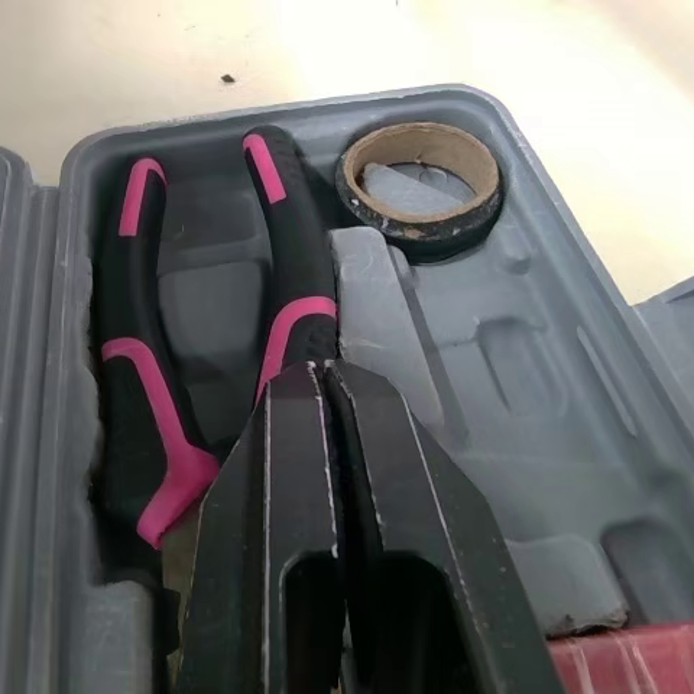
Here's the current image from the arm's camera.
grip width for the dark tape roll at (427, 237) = 4.0 cm
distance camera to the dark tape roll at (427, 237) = 13.1 cm
